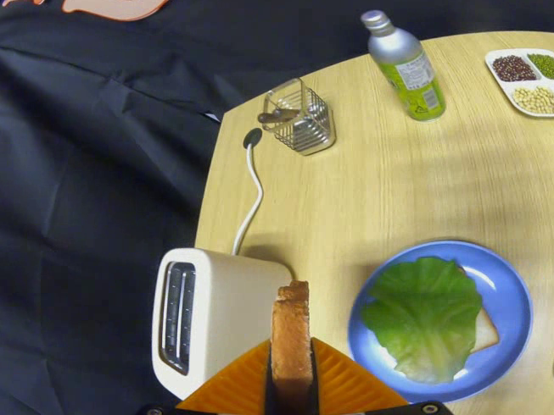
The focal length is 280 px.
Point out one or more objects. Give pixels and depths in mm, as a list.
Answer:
- blue plate [506,287]: 198 mm
- toast slice [293,338]: 104 mm
- lettuce leaf [422,315]: 237 mm
- toaster [205,315]: 259 mm

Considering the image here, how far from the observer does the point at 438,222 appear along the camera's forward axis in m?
0.290

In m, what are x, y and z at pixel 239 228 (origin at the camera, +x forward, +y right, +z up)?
(0.517, -0.070, -0.044)

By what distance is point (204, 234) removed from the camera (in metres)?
0.596

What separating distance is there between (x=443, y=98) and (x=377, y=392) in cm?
38.9

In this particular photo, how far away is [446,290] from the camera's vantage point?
233mm

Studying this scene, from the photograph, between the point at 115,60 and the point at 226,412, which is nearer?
the point at 226,412

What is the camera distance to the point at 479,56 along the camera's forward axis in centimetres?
30.2

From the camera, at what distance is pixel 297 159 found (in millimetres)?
486

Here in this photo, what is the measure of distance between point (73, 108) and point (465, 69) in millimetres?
1053

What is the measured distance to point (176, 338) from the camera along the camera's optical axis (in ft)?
0.986

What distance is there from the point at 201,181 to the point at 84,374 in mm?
864

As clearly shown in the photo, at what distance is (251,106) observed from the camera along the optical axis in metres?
0.671

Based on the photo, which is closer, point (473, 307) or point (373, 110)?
point (473, 307)

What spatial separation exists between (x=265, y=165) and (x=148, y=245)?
54.9 centimetres

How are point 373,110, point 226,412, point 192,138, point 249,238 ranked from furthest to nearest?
point 192,138
point 249,238
point 373,110
point 226,412

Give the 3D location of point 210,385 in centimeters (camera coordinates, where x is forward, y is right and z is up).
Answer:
(8.6, -2.8, -7.9)

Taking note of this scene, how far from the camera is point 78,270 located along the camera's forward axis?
2.112 ft
